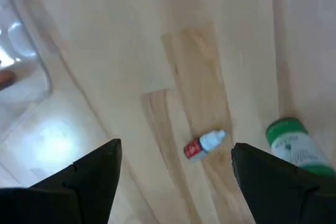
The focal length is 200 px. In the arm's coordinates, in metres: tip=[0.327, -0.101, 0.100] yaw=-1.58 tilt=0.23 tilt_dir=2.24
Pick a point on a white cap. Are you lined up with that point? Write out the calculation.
White cap: pixel (204, 144)
Where the gripper would land: (188, 88)
Gap right in the image ≈ 0.020 m
Gap up in the image ≈ -0.056 m
Image right, in the arm's axes = (cos(yaw), sin(yaw)) = (cos(-1.58), sin(-1.58)) = (-0.009, -1.000)
Image up, in the arm's axes = (-sin(yaw), cos(yaw)) = (1.000, -0.009)
Move = gap right × image right + gap up × image up = 0.020 × (-0.009, -1.000) + (-0.056) × (1.000, -0.009) = (-0.056, -0.019) m
Goal = tip + move = (0.327, -0.101) + (-0.056, -0.019) = (0.271, -0.120) m
Distance to move = √((-0.056)² + (-0.019)²) = 0.059 m
Lined up (within 0.02 m)? 0.059 ≥ 0.02, so no
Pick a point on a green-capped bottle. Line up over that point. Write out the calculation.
Green-capped bottle: pixel (293, 143)
Where the gripper would land: (188, 88)
Gap right in the image ≈ 0.088 m
Gap up in the image ≈ -0.030 m
Image right, in the arm's axes = (cos(yaw), sin(yaw)) = (cos(-1.58), sin(-1.58)) = (-0.009, -1.000)
Image up, in the arm's axes = (-sin(yaw), cos(yaw)) = (1.000, -0.009)
Move = gap right × image right + gap up × image up = 0.088 × (-0.009, -1.000) + (-0.030) × (1.000, -0.009) = (-0.031, -0.088) m
Goal = tip + move = (0.327, -0.101) + (-0.031, -0.088) = (0.296, -0.189) m
Distance to move = √((-0.031)² + (-0.088)²) = 0.093 m
Lined up to begin with (within 0.02 m)? 0.093 ≥ 0.02, so no
